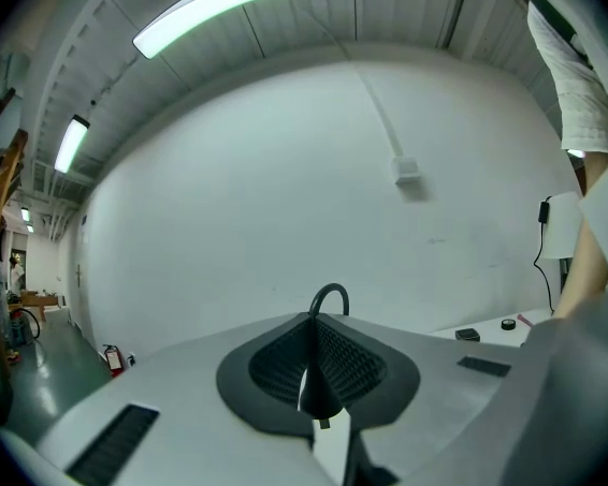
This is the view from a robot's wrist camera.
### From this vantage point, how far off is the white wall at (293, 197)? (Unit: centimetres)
57.8

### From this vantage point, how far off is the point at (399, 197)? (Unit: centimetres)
49.6

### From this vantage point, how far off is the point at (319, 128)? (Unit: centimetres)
59.3

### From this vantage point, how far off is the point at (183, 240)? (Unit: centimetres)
67.7

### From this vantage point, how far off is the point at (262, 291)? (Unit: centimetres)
56.4

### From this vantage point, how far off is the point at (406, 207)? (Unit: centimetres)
48.8

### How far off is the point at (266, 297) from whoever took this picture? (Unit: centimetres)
55.8

